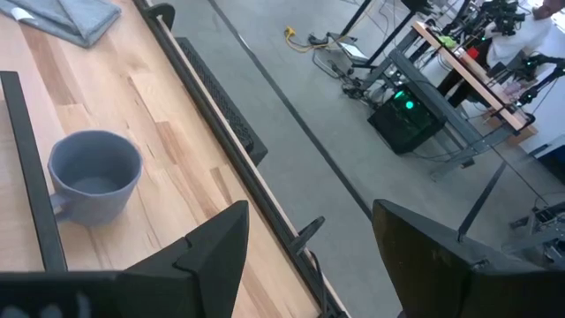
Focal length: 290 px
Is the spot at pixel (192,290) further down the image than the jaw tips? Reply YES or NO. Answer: YES.
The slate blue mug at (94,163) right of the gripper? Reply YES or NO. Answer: NO
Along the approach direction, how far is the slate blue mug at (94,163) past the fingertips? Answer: About 0.237m along the axis.
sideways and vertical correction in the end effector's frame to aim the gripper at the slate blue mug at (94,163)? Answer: Go 0.249m to the left and 0.074m down.
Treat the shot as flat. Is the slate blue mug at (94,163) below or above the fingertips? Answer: In the shot, the slate blue mug at (94,163) is above the fingertips.
